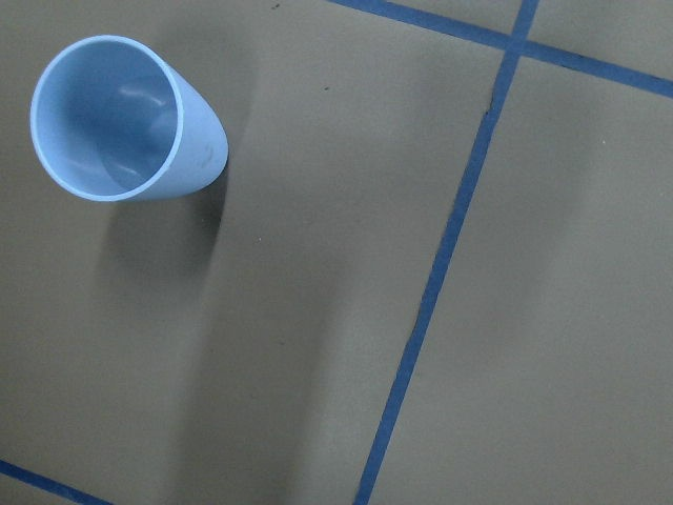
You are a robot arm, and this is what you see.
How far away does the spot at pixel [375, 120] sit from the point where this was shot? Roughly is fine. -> Approximately 0.32 m.
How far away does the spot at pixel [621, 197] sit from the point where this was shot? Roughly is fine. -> Approximately 0.31 m.
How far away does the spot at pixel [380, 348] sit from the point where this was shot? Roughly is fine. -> Approximately 0.33 m.
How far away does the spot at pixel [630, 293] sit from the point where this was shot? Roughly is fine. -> Approximately 0.31 m.
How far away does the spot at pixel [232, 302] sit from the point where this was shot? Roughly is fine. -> Approximately 0.34 m.
